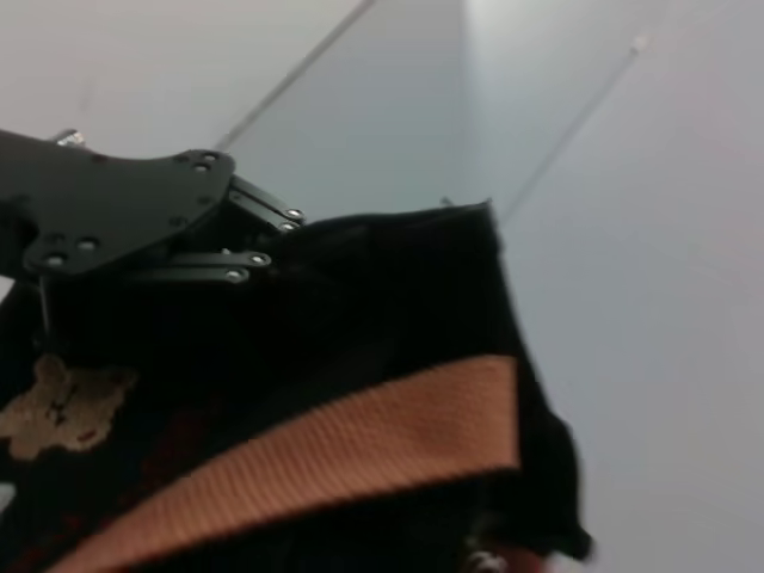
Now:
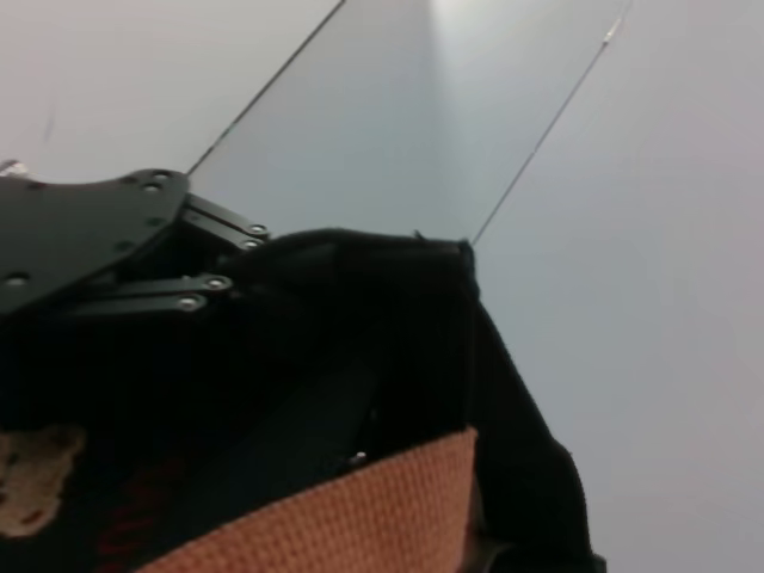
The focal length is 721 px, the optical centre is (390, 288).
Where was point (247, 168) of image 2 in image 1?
[275, 150]
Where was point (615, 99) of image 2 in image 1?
[639, 106]
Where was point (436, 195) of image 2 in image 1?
[457, 188]
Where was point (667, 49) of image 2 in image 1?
[694, 59]
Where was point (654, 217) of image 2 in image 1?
[669, 224]
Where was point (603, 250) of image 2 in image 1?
[617, 252]
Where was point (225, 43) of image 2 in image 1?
[261, 26]
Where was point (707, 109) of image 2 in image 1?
[729, 121]
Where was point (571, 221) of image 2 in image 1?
[587, 222]
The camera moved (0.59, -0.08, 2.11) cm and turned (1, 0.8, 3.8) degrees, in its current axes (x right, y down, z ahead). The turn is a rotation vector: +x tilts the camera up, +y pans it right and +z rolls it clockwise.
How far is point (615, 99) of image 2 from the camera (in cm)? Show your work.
Same point in image 1: (639, 106)
Lens distortion: small
Without the rotation = (639, 106) rotated by (-1, -0.8, -3.8) degrees = (615, 105)
Parallax in y = 105 − 99 = 6 px, too small to triangulate
Estimated depth ≈ 70.5 cm
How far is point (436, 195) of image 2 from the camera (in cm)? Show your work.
Same point in image 1: (457, 188)
Lens distortion: small
Without the rotation = (457, 188) rotated by (-1, -0.8, -3.8) degrees = (440, 197)
Parallax in x = 440 − 436 = 4 px, too small to triangulate
Estimated depth ≈ 70.7 cm
